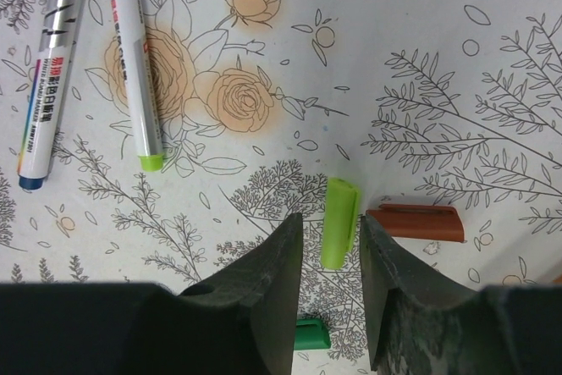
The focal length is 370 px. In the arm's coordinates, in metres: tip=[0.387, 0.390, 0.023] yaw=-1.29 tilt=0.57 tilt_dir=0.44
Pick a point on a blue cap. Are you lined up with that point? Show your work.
Blue cap: at (29, 184)
Going straight down, the gripper lands at: (333, 208)
Offset right in the picture ~ -0.141 m
Offset up in the picture ~ 0.006 m
Picture right, in the arm's axes = (cos(yaw), sin(yaw)) = (cos(-1.29), sin(-1.29)) = (0.277, -0.961)
Picture up, in the arm's axes = (-sin(yaw), cos(yaw)) = (0.961, 0.277)
Move = offset right * picture right + offset up * picture up = -0.141 * (0.277, -0.961) + 0.006 * (0.961, 0.277) = (-0.033, 0.137) m
Target = tip + move = (0.387, 0.390) + (-0.033, 0.137) = (0.354, 0.527) m
Length of the move = sqrt((-0.033)**2 + 0.137**2) = 0.141 m
Lined up (within 0.02 m)? 0.141 >= 0.02, so no
